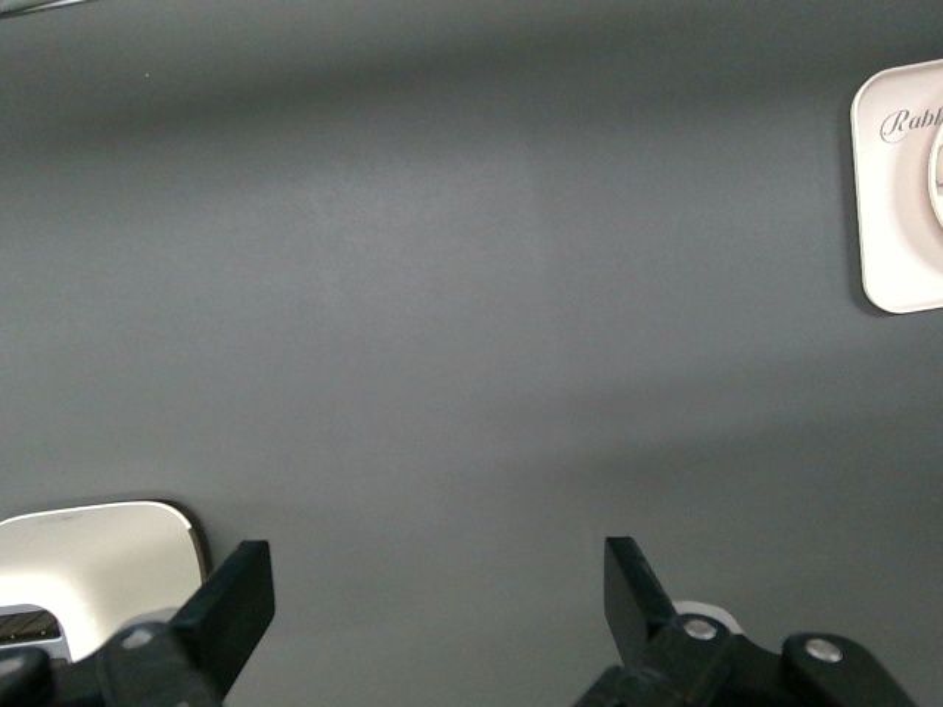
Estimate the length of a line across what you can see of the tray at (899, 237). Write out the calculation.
Actual size ~ 22.3 cm
Edges: (896, 68), (896, 312)
Size in pixels = 312 - 68 = 244 px
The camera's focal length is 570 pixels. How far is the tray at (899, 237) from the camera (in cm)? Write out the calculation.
Distance from the camera = focal length * actual size / size in pixels = 570 * 22.3 / 244 = 52.1 cm
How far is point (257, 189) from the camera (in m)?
0.555
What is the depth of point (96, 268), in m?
0.571
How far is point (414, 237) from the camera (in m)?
0.555
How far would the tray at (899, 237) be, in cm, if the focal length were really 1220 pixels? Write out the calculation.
Distance from the camera = focal length * actual size / size in pixels = 1220 * 22.3 / 244 = 111.5 cm
